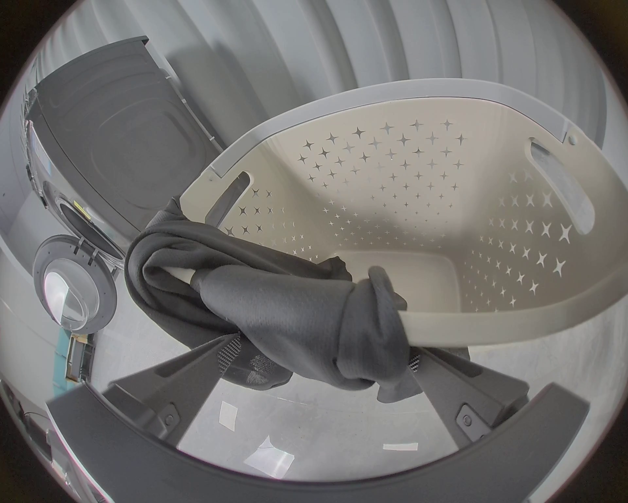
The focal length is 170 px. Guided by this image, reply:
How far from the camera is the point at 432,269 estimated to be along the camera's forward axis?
34.3cm

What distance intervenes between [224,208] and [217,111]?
0.39 metres

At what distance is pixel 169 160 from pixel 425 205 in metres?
0.56

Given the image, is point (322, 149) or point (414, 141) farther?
point (322, 149)

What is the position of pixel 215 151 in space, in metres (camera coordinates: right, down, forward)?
(-0.312, -0.312, 0.439)

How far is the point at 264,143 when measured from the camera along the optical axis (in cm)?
24.1

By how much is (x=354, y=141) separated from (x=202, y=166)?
0.42 metres

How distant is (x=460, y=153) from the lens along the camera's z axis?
0.17m

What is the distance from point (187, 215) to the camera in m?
0.16

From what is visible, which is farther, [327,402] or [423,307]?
[423,307]

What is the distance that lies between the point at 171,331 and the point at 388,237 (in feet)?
1.31

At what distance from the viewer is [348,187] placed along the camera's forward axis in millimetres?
292

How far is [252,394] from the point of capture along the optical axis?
323 millimetres

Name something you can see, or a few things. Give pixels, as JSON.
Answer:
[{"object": "dark grey garment", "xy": [288, 308]}, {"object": "cream laundry basket", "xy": [392, 92]}]

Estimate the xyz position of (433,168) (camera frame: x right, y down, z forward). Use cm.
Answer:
(17.6, -12.3, 20.6)

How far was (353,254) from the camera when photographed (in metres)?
0.44

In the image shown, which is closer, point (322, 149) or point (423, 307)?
point (322, 149)

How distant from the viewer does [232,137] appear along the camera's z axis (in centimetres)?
54.0
